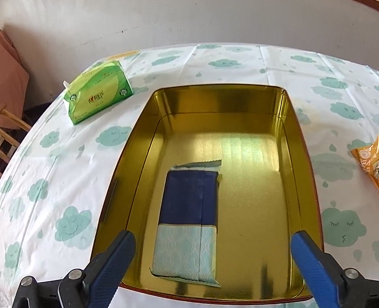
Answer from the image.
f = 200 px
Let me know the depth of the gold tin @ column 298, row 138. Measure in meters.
0.177 m

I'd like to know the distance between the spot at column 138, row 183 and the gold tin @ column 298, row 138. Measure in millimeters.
181 mm

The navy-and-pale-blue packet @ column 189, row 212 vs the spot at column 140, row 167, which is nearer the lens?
the navy-and-pale-blue packet @ column 189, row 212

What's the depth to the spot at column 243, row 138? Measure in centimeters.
24.5 cm

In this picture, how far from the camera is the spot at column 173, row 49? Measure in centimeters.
50.7 cm

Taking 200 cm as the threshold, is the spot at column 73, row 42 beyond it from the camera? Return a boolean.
false

